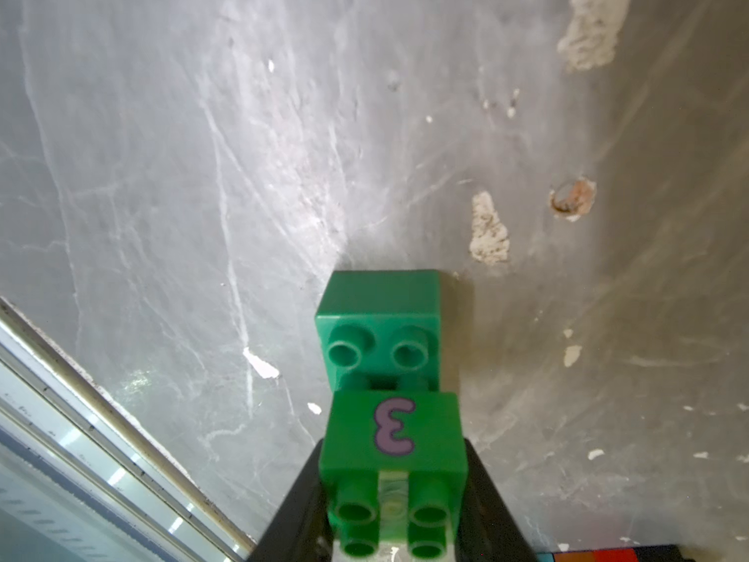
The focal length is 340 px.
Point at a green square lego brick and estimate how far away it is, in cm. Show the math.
Position in the image: (385, 331)
Opposite edges: (317, 330), (440, 330)
Size in the image = 440 - 317 = 123 px
Real size ≈ 3.1 cm
Depth = focal length * real size / size in the image = 340 * 3.1 / 123 = 8.6 cm
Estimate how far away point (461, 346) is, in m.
0.11
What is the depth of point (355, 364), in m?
0.08
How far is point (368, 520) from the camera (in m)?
0.07
